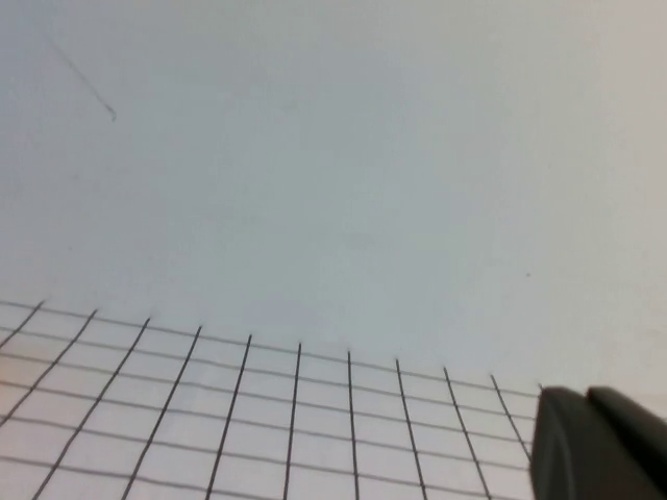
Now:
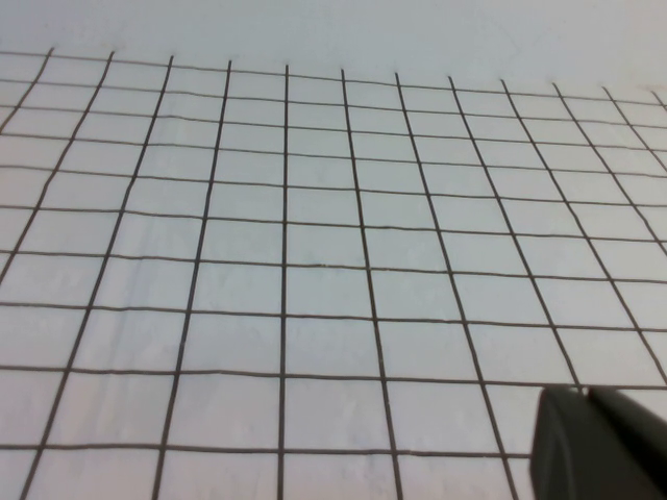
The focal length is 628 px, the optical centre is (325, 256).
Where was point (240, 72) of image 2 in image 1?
[257, 346]
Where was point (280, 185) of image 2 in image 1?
[284, 463]
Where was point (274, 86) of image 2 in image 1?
[287, 362]
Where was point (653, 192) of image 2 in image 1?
out of view
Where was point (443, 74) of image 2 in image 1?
[439, 365]
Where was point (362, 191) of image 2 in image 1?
[360, 475]
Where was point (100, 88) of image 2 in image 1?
[132, 351]
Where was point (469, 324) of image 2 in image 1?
out of view
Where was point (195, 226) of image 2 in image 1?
out of view
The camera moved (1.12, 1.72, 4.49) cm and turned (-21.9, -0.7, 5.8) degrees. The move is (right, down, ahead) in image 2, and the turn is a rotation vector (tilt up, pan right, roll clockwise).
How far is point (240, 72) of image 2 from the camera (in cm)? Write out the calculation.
In image 1: (257, 346)
Lens distortion: small
Corrected for the turn = (257, 346) rotated by (21.9, 0.7, -5.8) degrees = (261, 109)
Shift in y = 109 − 72 = 37 px
Pixels from centre = 109 − 256 = -147 px
Depth = (focal length × move down − pixels from centre × move ahead) / shift = (628 × 1.72 − (-147) × 4.49) / 37 = (1080.16 − (-660.03)) / 37 = 1740.19 / 37 = 47.0 cm
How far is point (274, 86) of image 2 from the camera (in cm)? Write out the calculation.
In image 1: (287, 362)
Lens distortion: small
Corrected for the turn = (287, 362) rotated by (21.9, 0.7, -5.8) degrees = (293, 122)
Shift in y = 122 − 86 = 36 px
Pixels from centre = 122 − 256 = -134 px
Depth = (focal length × move down − pixels from centre × move ahead) / shift = (628 × 1.72 − (-134) × 4.49) / 36 = (1080.16 − (-601.66)) / 36 = 1681.82 / 36 = 46.7 cm
